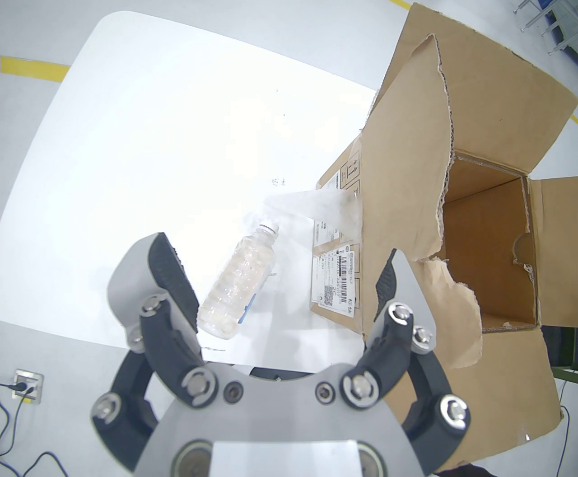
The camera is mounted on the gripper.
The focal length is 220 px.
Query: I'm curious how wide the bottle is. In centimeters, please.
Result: 6.3 centimeters.
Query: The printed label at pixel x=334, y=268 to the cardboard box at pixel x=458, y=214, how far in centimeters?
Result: 28.4 centimeters.
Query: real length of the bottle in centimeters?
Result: 18.7 centimeters.
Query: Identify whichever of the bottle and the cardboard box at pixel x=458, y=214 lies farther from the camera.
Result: The cardboard box.
